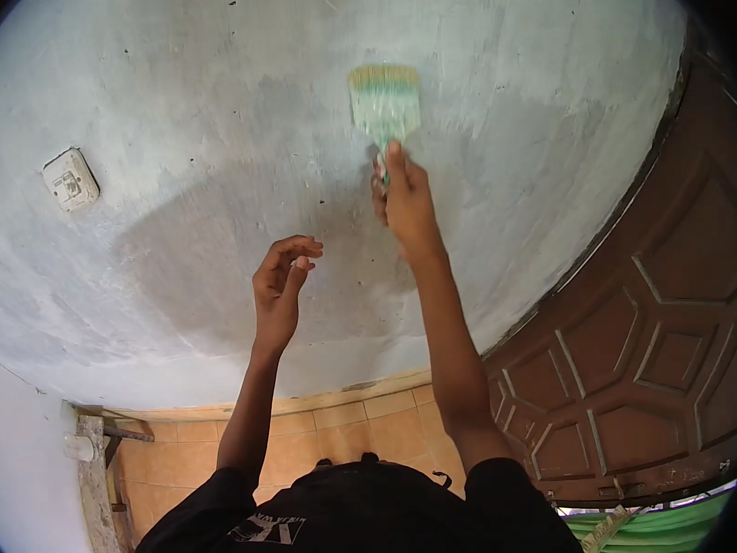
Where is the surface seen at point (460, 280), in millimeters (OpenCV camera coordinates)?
(211, 8, 628)

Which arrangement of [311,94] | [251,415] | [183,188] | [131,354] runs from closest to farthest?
[311,94] → [183,188] → [251,415] → [131,354]

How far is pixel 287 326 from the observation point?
1.026 feet

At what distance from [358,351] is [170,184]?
0.726 meters

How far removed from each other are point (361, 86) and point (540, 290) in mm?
866

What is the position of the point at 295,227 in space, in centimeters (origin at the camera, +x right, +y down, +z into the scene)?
(-10.2, -7.0, 38.7)

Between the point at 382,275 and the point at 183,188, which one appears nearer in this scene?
the point at 183,188

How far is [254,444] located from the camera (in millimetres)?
352

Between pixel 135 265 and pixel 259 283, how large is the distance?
0.793ft

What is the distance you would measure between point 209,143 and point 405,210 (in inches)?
8.68

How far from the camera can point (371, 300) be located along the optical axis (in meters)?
0.614

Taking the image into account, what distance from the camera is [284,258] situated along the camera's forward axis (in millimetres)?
314

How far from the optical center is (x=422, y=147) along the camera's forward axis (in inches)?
12.71

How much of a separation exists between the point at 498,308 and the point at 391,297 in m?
0.448

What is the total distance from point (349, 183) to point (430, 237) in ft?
0.437

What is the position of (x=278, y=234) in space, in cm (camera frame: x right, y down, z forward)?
(-12.7, -6.0, 38.5)

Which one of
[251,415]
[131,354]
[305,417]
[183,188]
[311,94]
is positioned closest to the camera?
[311,94]

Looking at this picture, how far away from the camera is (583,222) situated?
55.3cm

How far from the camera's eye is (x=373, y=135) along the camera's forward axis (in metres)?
0.267

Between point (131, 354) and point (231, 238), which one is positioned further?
point (131, 354)

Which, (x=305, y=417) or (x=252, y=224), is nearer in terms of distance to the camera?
(x=252, y=224)

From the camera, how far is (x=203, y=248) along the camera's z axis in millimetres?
358

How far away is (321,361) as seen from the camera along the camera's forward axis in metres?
0.883
